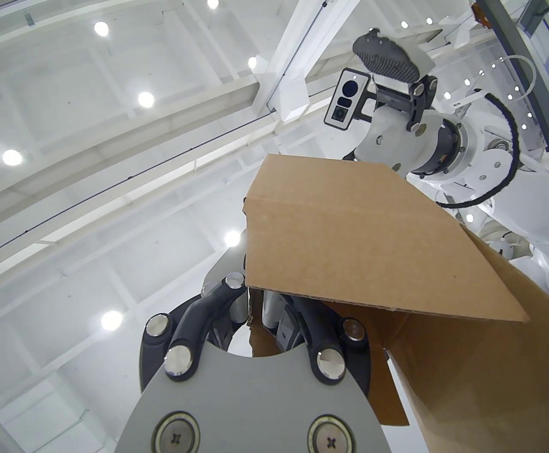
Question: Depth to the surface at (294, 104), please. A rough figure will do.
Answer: Approx. 328 cm.

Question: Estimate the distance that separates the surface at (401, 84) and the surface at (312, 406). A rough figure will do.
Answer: Approx. 20 cm.

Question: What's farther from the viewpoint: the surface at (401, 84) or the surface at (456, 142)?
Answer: The surface at (456, 142).

